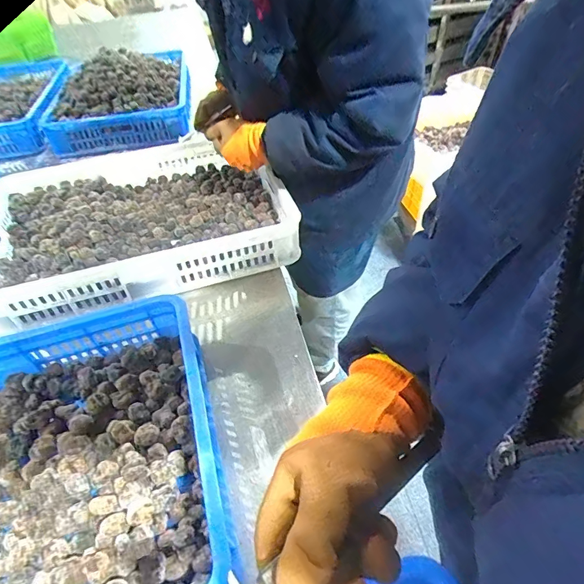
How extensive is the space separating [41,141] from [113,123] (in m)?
0.215

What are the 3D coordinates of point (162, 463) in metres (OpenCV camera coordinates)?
(-0.160, 0.211, 0.494)

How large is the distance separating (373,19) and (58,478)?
70.5cm

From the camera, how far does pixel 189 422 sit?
0.542 meters

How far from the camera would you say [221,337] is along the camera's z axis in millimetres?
688

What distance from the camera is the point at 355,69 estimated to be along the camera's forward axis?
0.558m

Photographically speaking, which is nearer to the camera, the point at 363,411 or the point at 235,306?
the point at 363,411

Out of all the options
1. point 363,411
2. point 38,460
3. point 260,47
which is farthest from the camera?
point 260,47

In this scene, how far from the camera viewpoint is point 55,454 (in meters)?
0.519

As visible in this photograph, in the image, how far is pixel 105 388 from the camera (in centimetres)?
59.1

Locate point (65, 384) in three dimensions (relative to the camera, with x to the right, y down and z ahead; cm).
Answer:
(-34.0, 13.9, 60.1)

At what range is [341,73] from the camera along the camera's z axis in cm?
56.0

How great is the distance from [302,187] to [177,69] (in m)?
0.840

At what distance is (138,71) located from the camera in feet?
3.884

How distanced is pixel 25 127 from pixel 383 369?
49.44 inches

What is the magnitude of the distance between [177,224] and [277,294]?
279 mm

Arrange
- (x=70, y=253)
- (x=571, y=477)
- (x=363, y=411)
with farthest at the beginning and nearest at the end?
(x=70, y=253), (x=363, y=411), (x=571, y=477)

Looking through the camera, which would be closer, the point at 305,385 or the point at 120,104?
the point at 305,385

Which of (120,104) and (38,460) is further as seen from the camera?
(120,104)

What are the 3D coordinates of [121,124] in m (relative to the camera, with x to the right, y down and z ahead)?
(-0.468, -0.460, 1.099)

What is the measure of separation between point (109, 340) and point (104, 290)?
0.115 metres

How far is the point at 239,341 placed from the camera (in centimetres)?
68.4

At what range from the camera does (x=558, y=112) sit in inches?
6.62
